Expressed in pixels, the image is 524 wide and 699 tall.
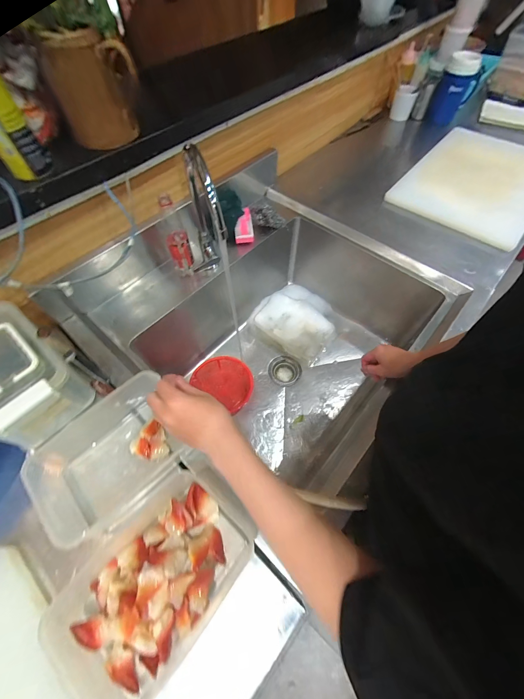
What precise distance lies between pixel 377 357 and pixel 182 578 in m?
0.530

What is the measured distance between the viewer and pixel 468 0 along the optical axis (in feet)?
3.192

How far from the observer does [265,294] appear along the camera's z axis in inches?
42.28

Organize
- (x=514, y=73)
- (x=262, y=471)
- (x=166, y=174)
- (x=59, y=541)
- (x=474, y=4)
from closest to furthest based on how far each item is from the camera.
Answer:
(x=262, y=471) → (x=59, y=541) → (x=166, y=174) → (x=474, y=4) → (x=514, y=73)

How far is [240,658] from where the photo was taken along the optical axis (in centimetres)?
42.2

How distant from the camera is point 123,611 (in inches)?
14.03

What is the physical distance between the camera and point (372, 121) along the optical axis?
3.889 feet

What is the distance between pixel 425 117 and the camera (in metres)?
1.200

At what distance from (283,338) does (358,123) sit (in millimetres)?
989

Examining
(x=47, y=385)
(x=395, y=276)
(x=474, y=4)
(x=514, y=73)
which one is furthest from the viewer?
(x=514, y=73)

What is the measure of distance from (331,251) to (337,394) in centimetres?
53.6

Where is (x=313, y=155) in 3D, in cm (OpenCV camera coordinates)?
(19.7, -75.1, 107.9)

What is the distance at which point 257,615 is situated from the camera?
1.470 ft

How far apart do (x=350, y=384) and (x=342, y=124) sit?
1.014m

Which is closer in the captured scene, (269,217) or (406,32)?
(269,217)

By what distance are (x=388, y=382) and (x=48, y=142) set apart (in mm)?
811

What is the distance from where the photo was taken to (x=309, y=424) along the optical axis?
858mm

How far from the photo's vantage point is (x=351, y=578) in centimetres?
25.9

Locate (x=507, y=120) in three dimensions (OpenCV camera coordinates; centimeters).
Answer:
(101.2, -94.1, 115.1)

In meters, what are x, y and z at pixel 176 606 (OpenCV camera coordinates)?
(-0.116, 0.348, 0.378)

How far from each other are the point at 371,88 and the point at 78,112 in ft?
3.696

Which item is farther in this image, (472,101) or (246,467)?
(472,101)

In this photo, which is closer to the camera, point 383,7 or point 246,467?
point 246,467
